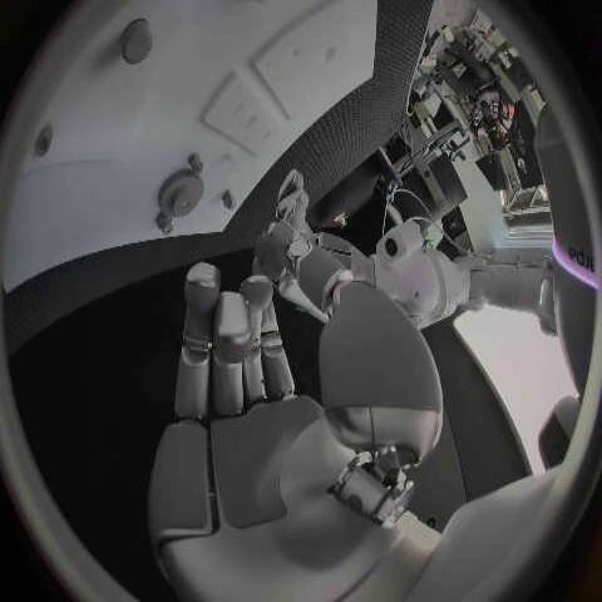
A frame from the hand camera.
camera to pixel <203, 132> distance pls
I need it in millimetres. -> I'd estimate 128 mm.
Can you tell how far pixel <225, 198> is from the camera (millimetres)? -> It's 243 mm away.
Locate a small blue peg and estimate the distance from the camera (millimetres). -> I can't see the small blue peg here.
